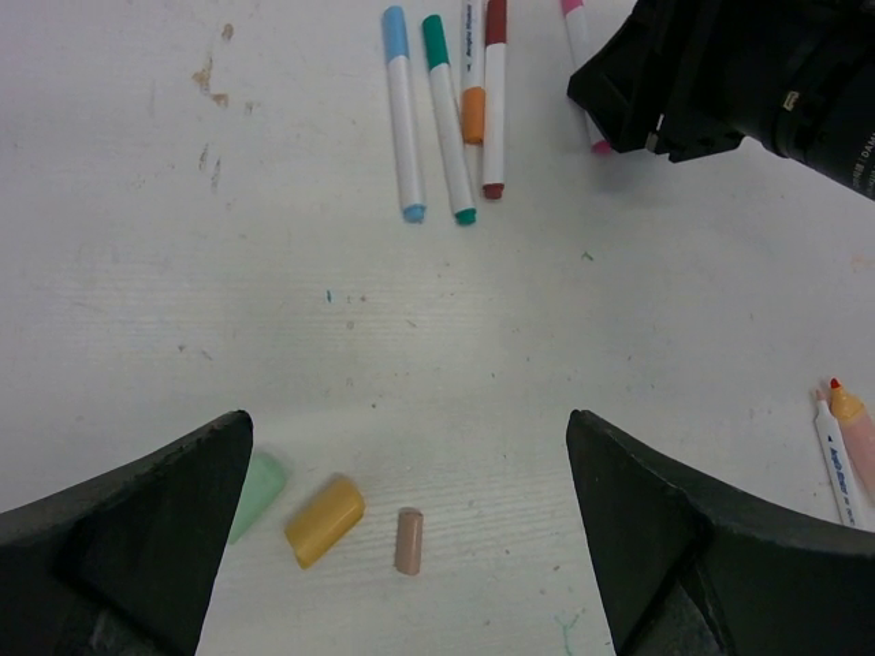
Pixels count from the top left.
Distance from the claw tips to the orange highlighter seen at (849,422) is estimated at 36.4 centimeters.
